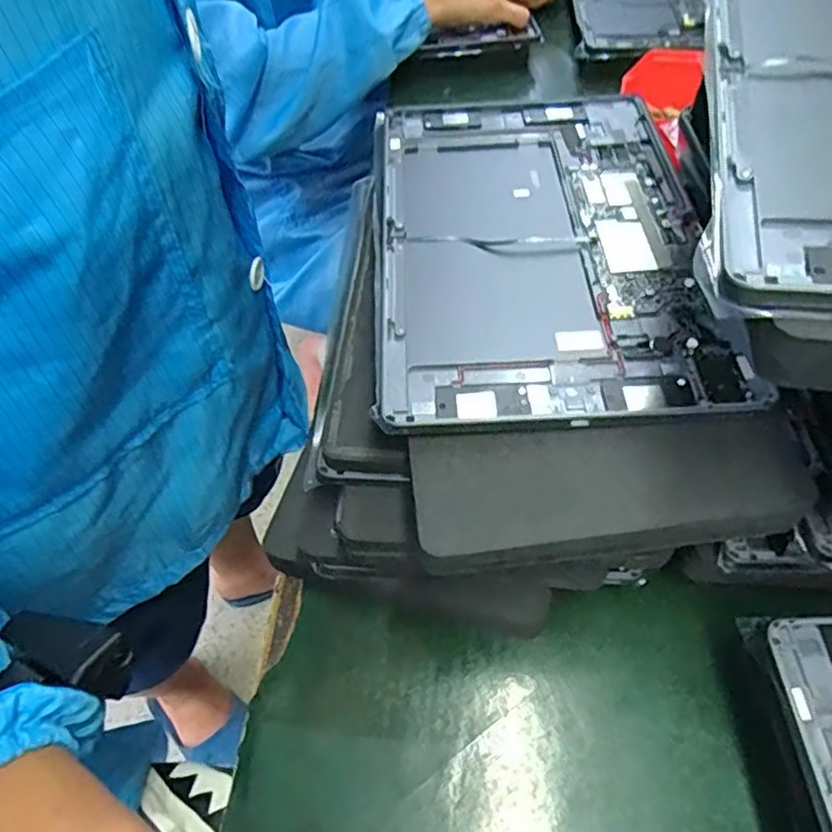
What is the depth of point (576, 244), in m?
0.325
